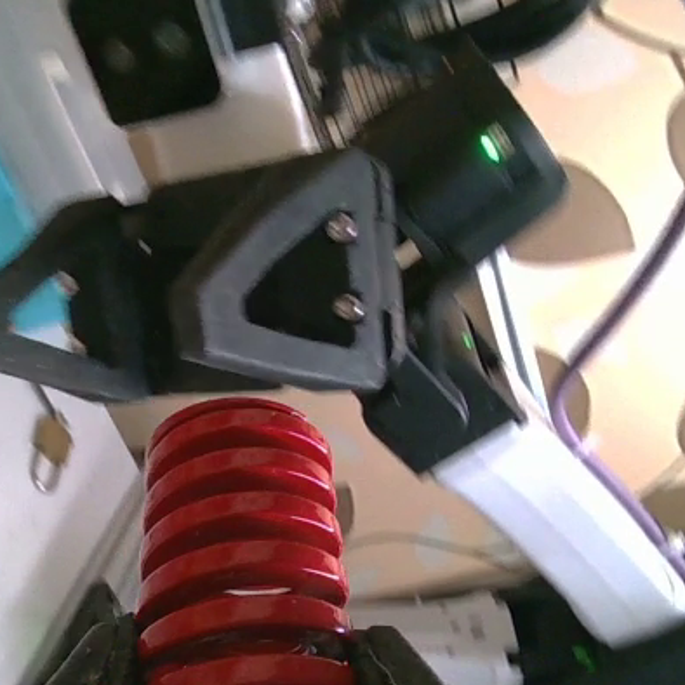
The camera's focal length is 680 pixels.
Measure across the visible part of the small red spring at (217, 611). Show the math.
True span ~ 2.8 cm
Opposite edges: (138, 611), (343, 611)
Span in the image = 343 - 138 = 205 px
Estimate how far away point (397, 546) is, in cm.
79.6
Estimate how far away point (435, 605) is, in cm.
44.7
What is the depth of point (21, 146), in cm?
52.1
